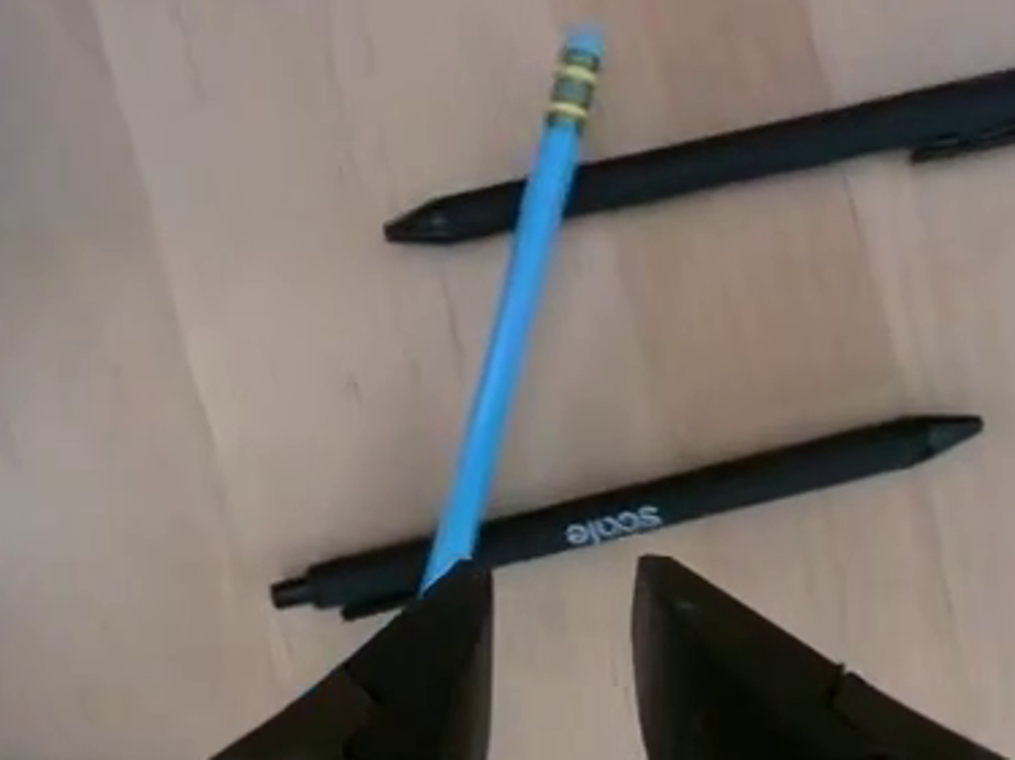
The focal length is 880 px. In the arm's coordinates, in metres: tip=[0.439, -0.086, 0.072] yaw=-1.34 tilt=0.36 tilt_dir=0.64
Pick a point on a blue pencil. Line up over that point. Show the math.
Blue pencil: at (503, 359)
Where the gripper would land: (591, 533)
Offset right in the image ~ -0.017 m
Offset up in the image ~ 0.035 m
Image right, in the arm's axes = (cos(yaw), sin(yaw)) = (cos(-1.34), sin(-1.34)) = (0.229, -0.973)
Image up, in the arm's axes = (-sin(yaw), cos(yaw)) = (0.973, 0.229)
Move = offset right * image right + offset up * image up = -0.017 * (0.229, -0.973) + 0.035 * (0.973, 0.229) = (0.030, 0.025) m
Target = tip + move = (0.439, -0.086) + (0.030, 0.025) = (0.469, -0.061) m
Length of the move = sqrt(0.030**2 + 0.025**2) = 0.039 m
Already lined up (within 0.02 m)? 0.039 >= 0.02, so no
